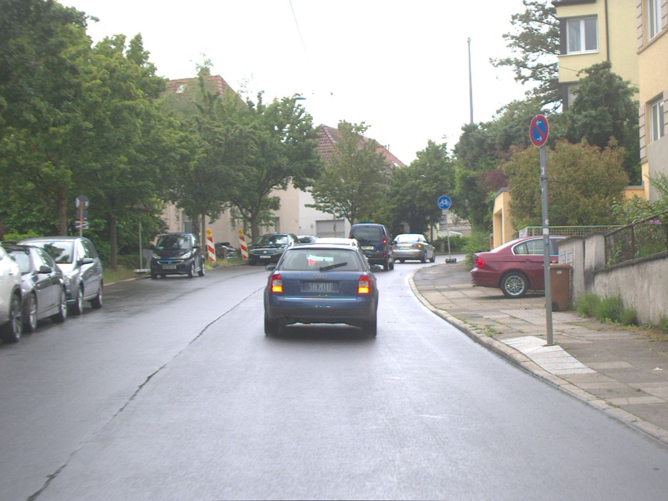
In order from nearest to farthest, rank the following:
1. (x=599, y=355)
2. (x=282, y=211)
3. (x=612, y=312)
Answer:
(x=599, y=355), (x=612, y=312), (x=282, y=211)

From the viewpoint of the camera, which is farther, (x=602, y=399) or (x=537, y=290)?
(x=537, y=290)

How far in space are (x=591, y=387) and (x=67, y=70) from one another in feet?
59.2

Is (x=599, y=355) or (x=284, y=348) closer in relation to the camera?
(x=599, y=355)

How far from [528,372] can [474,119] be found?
39.7 metres

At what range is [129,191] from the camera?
48917mm

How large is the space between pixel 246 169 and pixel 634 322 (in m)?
42.6

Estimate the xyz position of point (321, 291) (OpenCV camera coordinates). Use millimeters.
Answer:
(-181, 582, 20540)

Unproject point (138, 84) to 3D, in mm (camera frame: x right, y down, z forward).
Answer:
(-5826, -4920, 42602)

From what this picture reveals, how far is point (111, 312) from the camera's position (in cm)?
2899

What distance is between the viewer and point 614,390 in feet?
47.6

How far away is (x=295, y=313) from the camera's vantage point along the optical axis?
20805 millimetres

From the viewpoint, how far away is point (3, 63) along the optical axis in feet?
74.1

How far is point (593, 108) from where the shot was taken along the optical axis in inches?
2129

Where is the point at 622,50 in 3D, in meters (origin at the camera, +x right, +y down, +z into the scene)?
(13.12, -9.04, 65.16)

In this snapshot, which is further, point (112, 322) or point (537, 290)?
point (537, 290)

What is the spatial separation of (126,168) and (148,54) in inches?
191

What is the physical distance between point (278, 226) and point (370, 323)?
187 feet

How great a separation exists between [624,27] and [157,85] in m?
26.1

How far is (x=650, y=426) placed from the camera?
11.6m

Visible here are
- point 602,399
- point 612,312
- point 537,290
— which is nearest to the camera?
point 602,399

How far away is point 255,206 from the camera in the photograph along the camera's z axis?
71985 millimetres

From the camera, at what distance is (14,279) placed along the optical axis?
20.7 m
